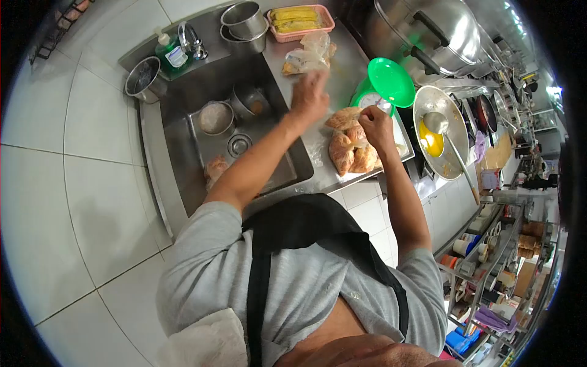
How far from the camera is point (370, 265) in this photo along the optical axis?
0.23m

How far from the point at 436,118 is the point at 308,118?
64.8 centimetres

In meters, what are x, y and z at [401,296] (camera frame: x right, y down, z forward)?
(0.155, 0.150, 0.183)

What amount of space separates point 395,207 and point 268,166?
0.29 metres

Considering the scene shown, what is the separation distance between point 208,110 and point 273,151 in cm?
45.1

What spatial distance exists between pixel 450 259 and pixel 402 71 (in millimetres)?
1757

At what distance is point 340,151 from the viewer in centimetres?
50.6

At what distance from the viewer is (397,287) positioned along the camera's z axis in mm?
201

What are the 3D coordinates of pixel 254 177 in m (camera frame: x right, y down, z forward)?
(-0.063, -0.016, 0.373)

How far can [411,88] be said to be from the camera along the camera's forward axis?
16.57 inches

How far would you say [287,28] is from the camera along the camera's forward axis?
45.5 centimetres

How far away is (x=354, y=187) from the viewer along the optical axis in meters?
1.43

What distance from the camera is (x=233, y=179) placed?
13.66 inches

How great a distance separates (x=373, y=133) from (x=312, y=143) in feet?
0.71

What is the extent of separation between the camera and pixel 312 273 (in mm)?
192

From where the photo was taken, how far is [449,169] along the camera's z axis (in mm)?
592

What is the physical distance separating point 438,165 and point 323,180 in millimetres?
568

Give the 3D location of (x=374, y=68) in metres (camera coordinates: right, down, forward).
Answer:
(0.243, -0.320, 0.402)
